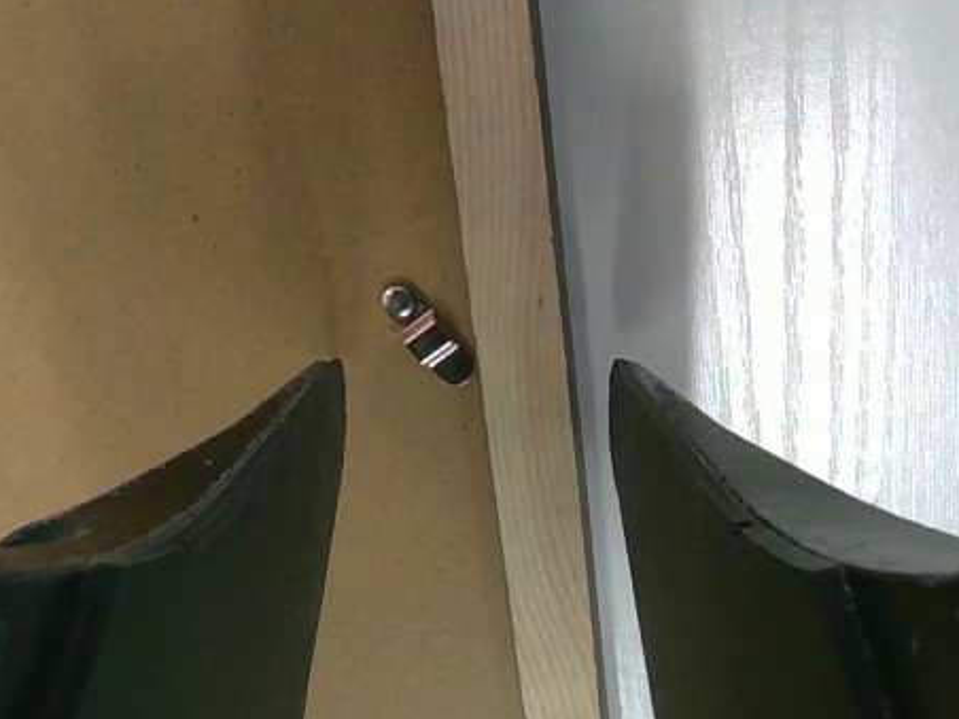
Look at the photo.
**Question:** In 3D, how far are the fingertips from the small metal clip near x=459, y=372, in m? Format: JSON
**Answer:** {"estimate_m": 0.014}

